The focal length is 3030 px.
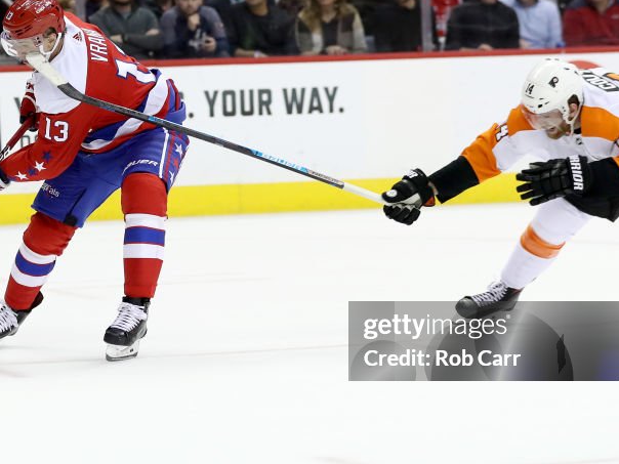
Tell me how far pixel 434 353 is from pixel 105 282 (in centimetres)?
405

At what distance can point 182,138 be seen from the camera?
9.63 metres

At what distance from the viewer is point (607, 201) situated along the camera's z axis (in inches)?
357

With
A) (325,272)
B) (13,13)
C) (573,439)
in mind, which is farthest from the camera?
(325,272)

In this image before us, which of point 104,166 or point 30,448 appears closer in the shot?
point 30,448

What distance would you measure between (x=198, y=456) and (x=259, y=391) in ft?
4.93

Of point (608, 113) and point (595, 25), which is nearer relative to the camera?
point (608, 113)

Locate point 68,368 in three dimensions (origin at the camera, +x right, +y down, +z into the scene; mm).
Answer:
(-696, 393, 8738)

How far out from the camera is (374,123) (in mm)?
18652

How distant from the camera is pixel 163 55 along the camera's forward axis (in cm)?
1766

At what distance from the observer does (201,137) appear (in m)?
9.43

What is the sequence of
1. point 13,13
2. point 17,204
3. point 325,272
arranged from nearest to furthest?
point 13,13, point 325,272, point 17,204

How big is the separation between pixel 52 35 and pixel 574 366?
1857mm

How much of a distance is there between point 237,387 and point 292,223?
8.94 metres

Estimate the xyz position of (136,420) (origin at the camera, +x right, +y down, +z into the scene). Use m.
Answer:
(-0.41, 0.45, 7.21)

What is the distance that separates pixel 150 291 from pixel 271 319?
131 centimetres

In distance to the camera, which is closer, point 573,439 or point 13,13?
point 573,439

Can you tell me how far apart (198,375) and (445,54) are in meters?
10.5

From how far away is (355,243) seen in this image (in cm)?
1488

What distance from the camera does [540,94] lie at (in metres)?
8.66

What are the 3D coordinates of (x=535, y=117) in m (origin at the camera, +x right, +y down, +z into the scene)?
(0.66, -0.33, 8.85)

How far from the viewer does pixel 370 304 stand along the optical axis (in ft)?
34.5

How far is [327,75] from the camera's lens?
1847 centimetres
